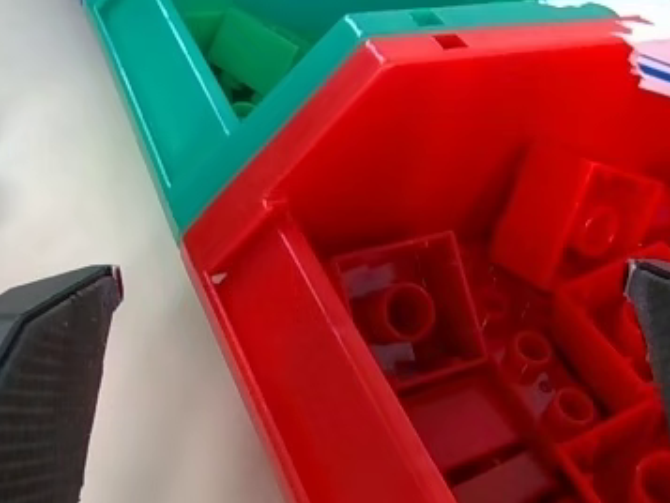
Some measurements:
What depth would a depth sensor at the camera report for the red bin near (541, 400) (cm)? Return JSON. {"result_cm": 17.3}
Estimate the camera's range to the surface at (29, 299). Give it in cm. Return JSON. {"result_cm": 8.2}
Please report the distance between the lens and the surface at (545, 282). Give it in cm. Return JSON. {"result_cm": 18.5}
Let me know the depth of the surface at (308, 378). Give it in cm. Return JSON. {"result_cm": 14.4}
